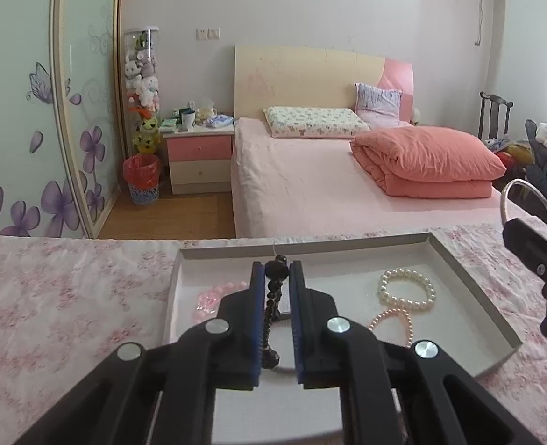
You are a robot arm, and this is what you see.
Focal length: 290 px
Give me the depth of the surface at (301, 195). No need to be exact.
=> The camera is separated from the surface at (301, 195) by 114 cm.
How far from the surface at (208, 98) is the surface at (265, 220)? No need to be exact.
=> Going straight from the surface at (265, 220) to the surface at (208, 98) covers 141 cm.
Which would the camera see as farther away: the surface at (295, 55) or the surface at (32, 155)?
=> Ranking the surface at (295, 55) and the surface at (32, 155) by depth, the farther comes out as the surface at (295, 55).
